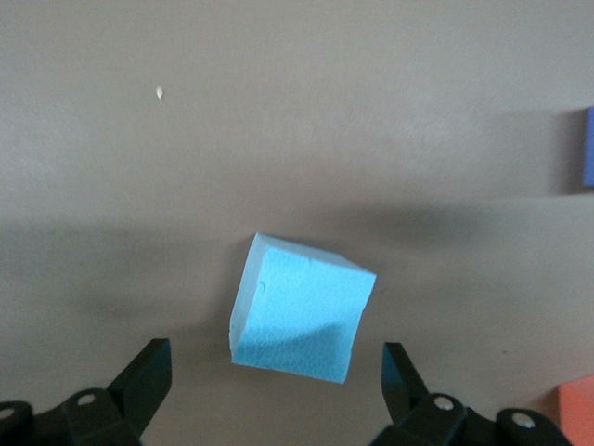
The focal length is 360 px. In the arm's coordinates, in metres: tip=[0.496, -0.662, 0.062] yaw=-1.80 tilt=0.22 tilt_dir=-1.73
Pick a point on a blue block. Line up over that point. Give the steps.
Blue block: pixel (302, 308)
Going straight down, the gripper lands at: (277, 363)
Offset right in the picture: about 0.011 m
Offset up in the picture: about 0.026 m
Picture right, in the arm's axes = (cos(yaw), sin(yaw)) = (cos(-1.80), sin(-1.80)) = (-0.227, -0.974)
Picture up, in the arm's axes = (-sin(yaw), cos(yaw)) = (0.974, -0.227)
Move = offset right * picture right + offset up * picture up = 0.011 * (-0.227, -0.974) + 0.026 * (0.974, -0.227) = (0.023, -0.017) m
Goal = tip + move = (0.496, -0.662) + (0.023, -0.017) = (0.519, -0.679) m
Distance to move = sqrt(0.023^2 + (-0.017)^2) = 0.029 m
Lined up to begin with (within 0.02 m)? 0.029 >= 0.02, so no
